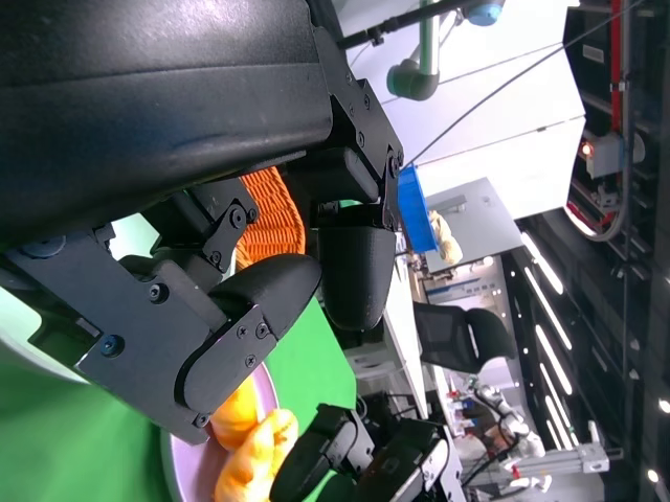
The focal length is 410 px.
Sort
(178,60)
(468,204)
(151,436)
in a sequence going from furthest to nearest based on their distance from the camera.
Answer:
(468,204), (151,436), (178,60)

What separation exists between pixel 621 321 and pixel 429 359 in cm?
303.0

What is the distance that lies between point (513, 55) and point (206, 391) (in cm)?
193.8

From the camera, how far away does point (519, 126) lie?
1.77m

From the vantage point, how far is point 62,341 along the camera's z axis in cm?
7.5

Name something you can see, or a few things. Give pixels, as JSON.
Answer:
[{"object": "basket", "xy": [266, 215]}]

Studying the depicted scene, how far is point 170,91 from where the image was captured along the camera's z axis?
6.5cm

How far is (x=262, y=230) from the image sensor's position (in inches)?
21.95

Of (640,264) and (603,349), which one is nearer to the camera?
(640,264)

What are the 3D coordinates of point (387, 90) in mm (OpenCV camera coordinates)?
(199, -711, 1800)

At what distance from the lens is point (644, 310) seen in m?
3.71

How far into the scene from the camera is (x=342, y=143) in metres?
0.12

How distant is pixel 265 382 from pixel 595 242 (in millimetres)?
4593

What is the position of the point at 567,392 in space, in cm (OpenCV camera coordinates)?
(267.1, 166.6, 481.6)

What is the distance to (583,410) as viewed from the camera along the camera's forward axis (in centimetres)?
474.2

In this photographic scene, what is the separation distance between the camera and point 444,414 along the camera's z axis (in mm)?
2435

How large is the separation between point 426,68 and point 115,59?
1.62 metres

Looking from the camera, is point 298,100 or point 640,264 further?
point 640,264
